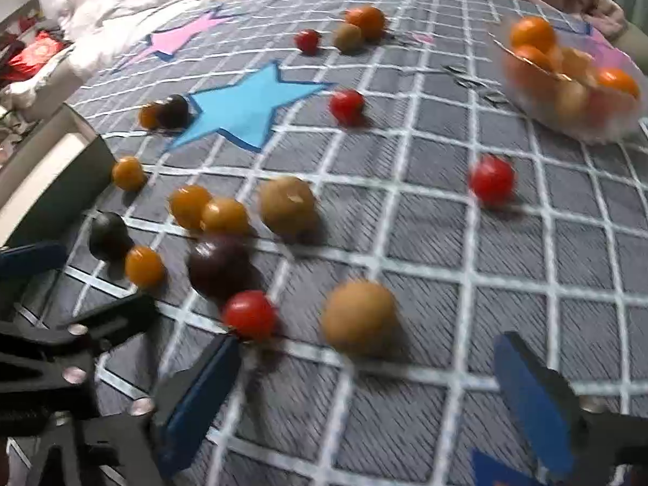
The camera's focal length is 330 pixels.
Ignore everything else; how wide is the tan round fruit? 0.025 m
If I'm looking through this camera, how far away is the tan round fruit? 0.104 m
